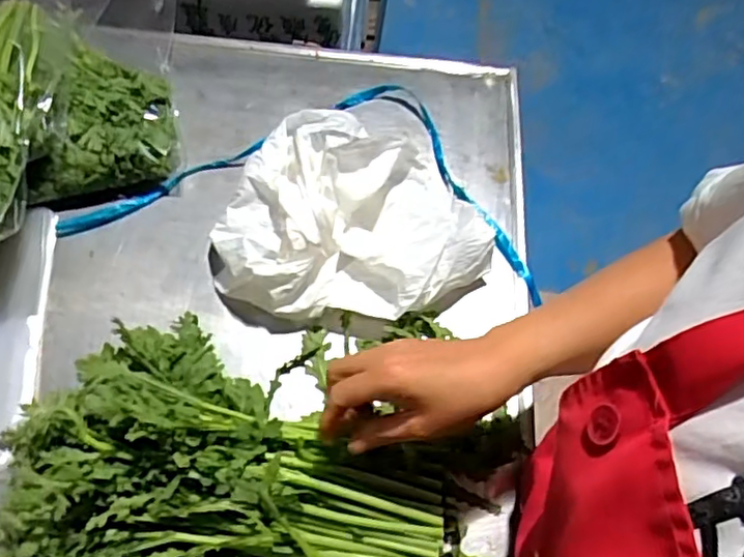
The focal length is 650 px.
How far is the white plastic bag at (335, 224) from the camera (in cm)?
60.0
